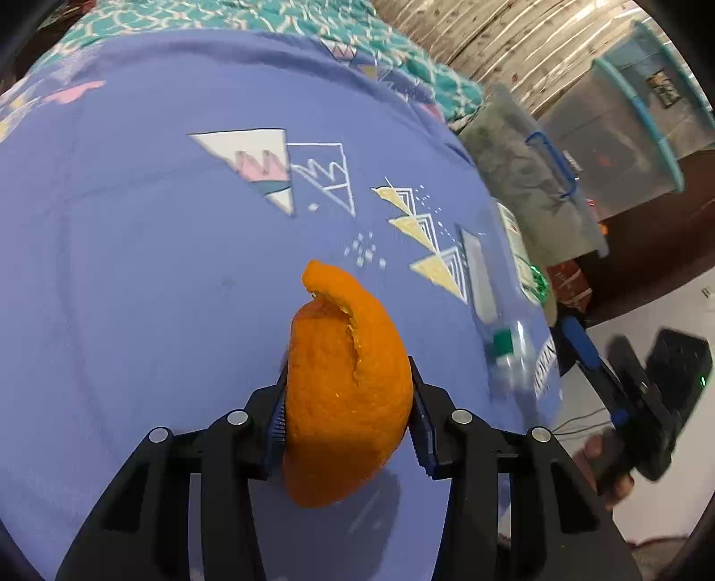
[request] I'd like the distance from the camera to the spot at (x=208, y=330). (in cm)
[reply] about 13.1 cm
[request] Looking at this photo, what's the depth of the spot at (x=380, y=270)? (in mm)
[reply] about 213 mm
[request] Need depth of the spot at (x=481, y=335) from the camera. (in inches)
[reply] about 10.2 in
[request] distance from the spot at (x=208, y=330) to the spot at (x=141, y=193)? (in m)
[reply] about 0.106 m
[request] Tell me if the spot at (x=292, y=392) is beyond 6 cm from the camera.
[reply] yes
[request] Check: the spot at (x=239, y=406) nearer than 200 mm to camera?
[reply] yes
